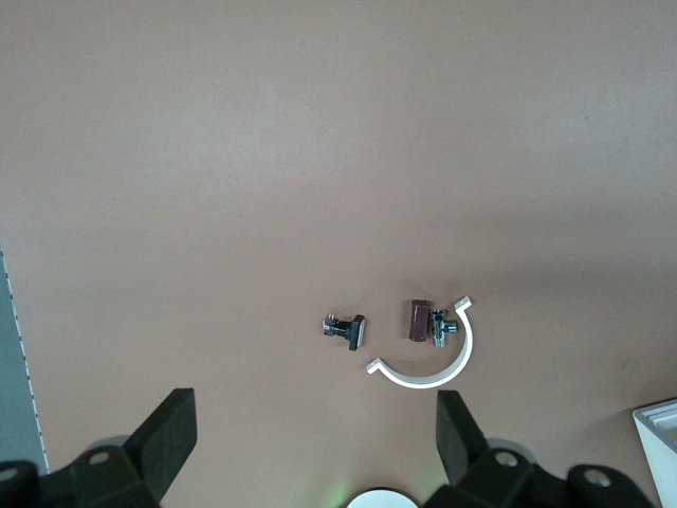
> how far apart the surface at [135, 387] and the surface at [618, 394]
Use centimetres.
Best guess: 82.2 cm.
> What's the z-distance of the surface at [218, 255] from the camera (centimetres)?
I'd estimate 67.2 cm.
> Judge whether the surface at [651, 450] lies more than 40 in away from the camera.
no
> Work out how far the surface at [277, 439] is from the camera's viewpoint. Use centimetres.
The camera is 73.3 cm from the surface at [277, 439].
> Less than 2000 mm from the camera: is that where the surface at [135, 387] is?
yes
